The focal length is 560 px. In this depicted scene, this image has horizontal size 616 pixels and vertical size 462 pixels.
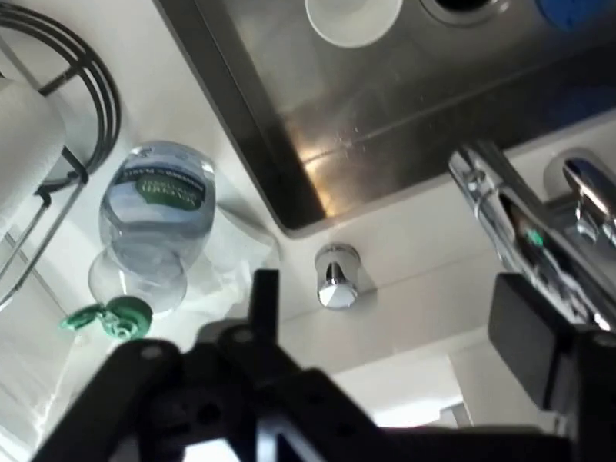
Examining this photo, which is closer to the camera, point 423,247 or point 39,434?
point 39,434

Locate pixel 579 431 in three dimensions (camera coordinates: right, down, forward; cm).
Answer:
(4.2, 3.1, 8.9)

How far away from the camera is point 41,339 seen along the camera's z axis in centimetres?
55.7

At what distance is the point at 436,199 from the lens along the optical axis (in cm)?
56.6

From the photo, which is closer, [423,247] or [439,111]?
[423,247]

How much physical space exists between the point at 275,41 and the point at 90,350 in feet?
1.336

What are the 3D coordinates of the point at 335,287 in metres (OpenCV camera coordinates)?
(0.027, 0.056, 0.556)

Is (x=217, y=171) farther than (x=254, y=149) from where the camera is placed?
No

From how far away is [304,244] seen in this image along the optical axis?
0.585 m

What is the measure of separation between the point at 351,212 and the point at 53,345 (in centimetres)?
33.9

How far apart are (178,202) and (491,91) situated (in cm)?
42.9

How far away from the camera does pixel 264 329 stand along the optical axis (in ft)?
0.419

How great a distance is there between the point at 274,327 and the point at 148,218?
29.3cm

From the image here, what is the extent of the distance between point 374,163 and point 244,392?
63.3 cm

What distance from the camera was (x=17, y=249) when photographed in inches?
18.96

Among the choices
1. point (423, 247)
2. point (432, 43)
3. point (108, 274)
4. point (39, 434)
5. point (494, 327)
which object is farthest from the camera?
point (432, 43)

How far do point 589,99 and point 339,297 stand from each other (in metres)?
0.399

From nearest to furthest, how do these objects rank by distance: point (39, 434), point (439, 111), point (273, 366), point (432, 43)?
1. point (273, 366)
2. point (39, 434)
3. point (432, 43)
4. point (439, 111)

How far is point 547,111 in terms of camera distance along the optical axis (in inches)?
27.50

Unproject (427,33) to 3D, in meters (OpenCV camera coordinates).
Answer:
(0.133, -0.221, 0.644)

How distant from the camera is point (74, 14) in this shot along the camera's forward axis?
0.447 m

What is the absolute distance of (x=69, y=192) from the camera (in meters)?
0.506

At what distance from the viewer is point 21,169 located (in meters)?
0.375
